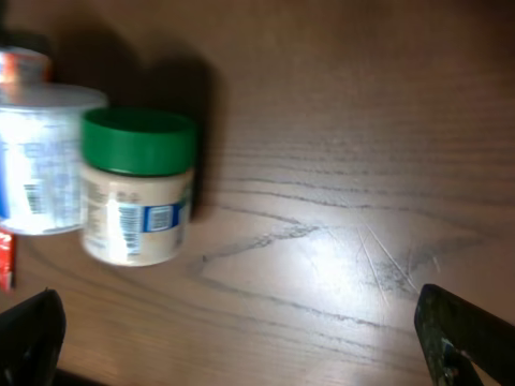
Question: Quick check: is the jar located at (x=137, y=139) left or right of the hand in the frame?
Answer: Left.

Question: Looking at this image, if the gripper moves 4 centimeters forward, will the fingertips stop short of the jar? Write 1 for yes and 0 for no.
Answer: 1

